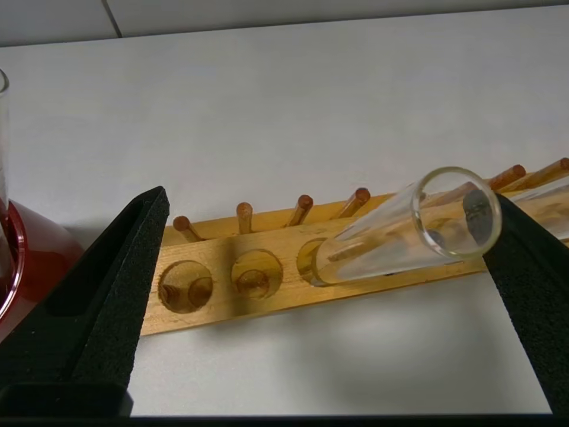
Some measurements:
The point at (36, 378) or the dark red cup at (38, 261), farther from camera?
the dark red cup at (38, 261)
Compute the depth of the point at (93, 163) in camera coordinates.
10.4 inches
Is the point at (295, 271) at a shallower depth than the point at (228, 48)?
yes
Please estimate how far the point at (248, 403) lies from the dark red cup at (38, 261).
5.6 inches
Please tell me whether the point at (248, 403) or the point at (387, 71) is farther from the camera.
the point at (387, 71)
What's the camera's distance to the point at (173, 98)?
11.1 inches
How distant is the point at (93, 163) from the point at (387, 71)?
9.1 inches
